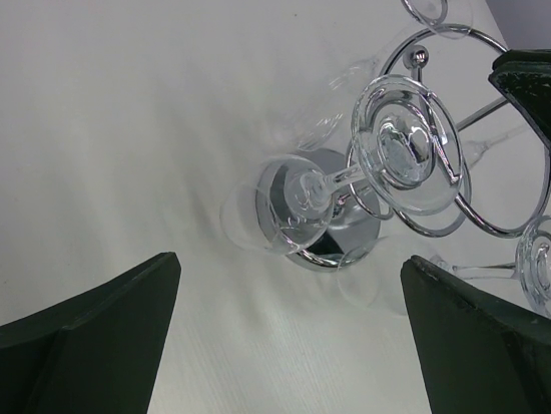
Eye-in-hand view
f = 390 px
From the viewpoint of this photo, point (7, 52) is 14.6 inches away.
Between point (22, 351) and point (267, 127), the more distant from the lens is point (267, 127).
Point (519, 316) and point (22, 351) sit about 3.9 inches from each other.
